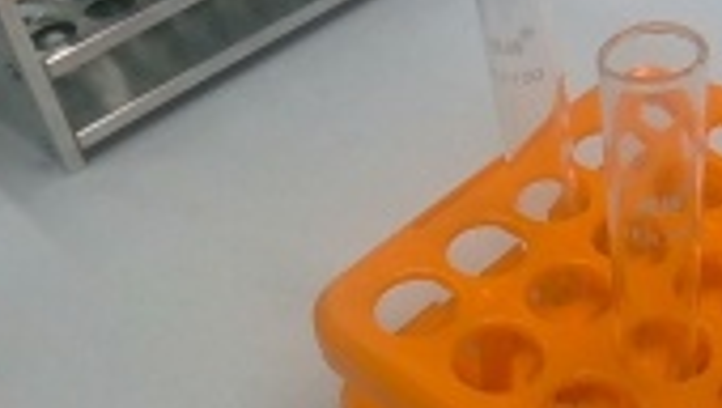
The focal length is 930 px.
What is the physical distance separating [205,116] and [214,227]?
0.064m

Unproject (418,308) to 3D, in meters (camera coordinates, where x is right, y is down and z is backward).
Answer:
(0.014, 0.025, -0.220)

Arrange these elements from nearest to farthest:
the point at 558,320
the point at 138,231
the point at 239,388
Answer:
the point at 558,320 → the point at 239,388 → the point at 138,231

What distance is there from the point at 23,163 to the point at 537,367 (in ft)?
0.759

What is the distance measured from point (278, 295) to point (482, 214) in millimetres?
82

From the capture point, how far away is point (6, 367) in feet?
0.864

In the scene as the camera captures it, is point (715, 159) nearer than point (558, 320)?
No

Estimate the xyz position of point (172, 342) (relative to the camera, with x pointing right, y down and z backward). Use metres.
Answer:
(-0.054, 0.040, -0.262)

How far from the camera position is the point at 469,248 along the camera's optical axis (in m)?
0.238

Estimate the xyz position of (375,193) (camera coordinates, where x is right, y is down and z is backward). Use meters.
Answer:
(0.005, -0.003, -0.300)

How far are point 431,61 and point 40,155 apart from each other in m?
0.149

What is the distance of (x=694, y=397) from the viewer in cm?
16.4

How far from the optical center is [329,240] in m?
0.285

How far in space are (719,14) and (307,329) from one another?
20.6 centimetres

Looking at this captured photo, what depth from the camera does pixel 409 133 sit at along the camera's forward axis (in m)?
0.322

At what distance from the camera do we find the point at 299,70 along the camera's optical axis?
0.363 m

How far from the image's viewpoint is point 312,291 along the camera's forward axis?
10.59 inches

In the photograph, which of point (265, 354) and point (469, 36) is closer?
point (265, 354)

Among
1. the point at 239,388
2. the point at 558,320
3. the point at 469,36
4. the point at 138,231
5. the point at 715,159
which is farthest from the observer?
the point at 469,36

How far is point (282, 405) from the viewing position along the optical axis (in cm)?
23.8

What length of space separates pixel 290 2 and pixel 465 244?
16.8 cm

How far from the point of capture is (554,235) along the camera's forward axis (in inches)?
7.96
